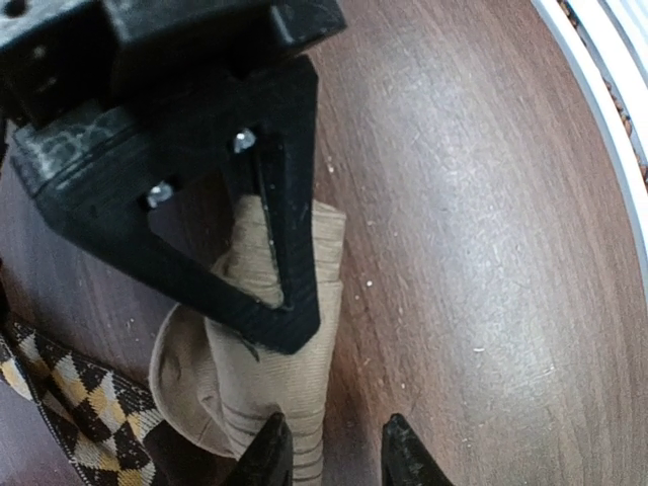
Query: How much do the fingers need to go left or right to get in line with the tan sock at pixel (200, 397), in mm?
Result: Left by 52 millimeters.
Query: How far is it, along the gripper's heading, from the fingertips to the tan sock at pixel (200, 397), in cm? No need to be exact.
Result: 2 centimeters.
